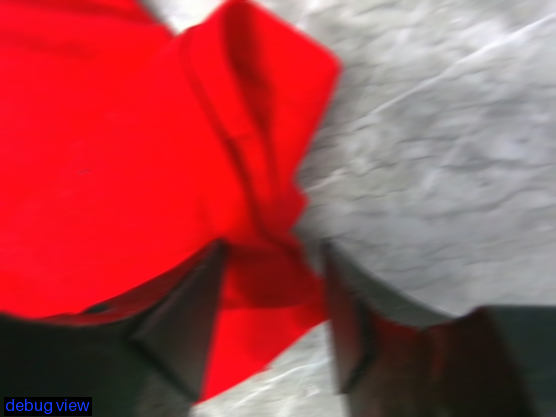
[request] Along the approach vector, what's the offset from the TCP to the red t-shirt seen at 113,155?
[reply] 27 mm
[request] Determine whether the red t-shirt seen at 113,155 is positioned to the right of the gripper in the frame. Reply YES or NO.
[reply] NO
